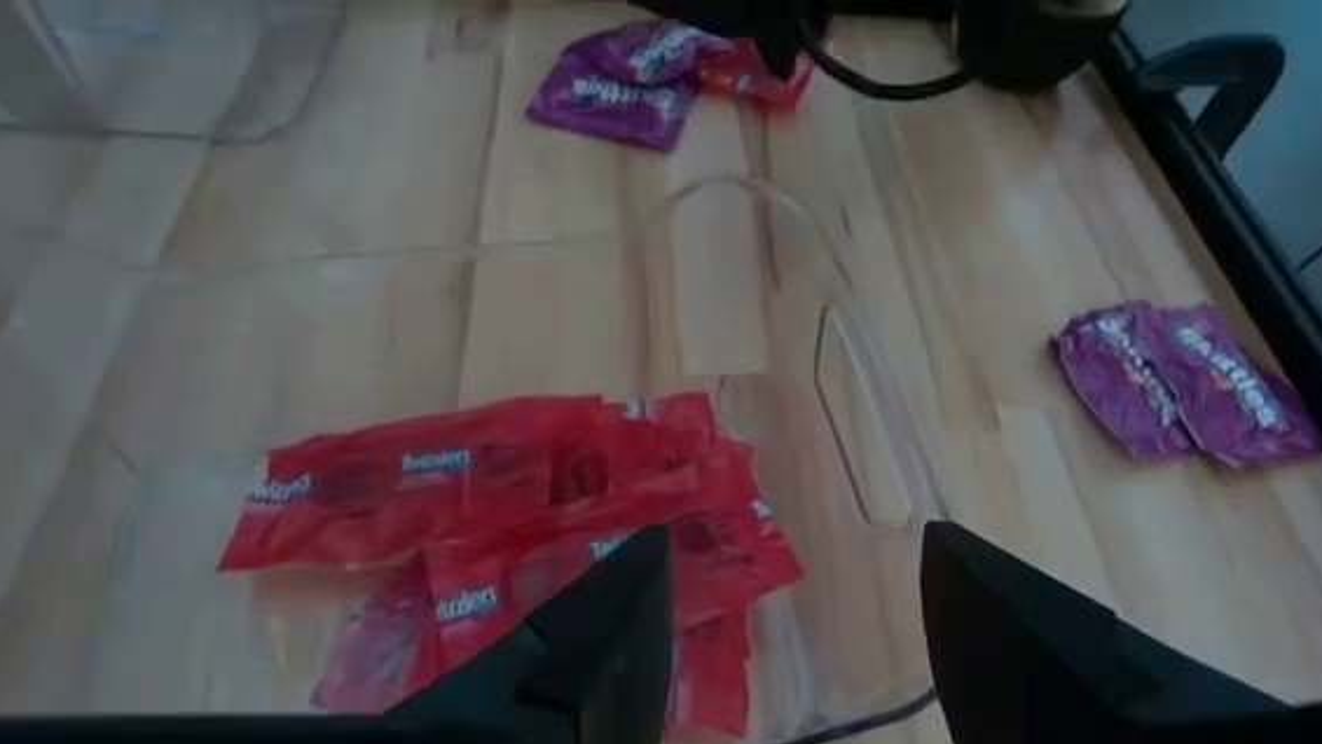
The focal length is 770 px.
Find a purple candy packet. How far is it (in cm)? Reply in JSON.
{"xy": [586, 104], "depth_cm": 42.1}
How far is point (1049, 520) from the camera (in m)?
0.305
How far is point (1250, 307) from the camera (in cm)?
38.6
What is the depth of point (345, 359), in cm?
31.6
